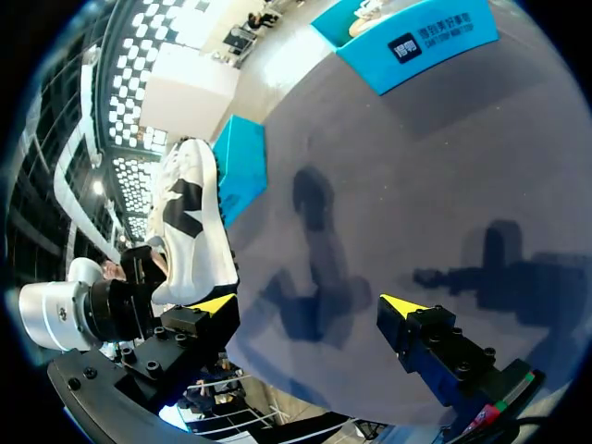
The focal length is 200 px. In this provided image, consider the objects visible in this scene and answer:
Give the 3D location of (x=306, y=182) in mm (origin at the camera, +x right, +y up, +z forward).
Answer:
(-5, 105, 453)

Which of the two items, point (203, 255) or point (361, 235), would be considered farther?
point (361, 235)

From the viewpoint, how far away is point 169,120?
13.685 feet

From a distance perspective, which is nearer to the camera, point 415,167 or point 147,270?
point 147,270

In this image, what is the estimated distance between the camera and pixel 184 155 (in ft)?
0.808

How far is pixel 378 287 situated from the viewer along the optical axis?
0.294m

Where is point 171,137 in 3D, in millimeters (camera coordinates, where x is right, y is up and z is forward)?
(-5112, 3345, 5344)

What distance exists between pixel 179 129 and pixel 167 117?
25.09 inches

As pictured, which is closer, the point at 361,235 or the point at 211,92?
the point at 361,235

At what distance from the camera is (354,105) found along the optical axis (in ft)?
1.196

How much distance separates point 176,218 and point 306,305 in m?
0.320

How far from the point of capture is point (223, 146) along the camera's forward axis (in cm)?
72.8

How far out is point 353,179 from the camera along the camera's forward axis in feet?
1.163

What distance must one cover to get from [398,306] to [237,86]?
21.694ft

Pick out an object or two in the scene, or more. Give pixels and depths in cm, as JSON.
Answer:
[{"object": "white shoe", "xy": [190, 222], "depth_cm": 21.5}]

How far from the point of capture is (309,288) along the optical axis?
0.410 metres

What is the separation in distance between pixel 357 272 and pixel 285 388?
17.51 inches

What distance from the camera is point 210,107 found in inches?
172.79
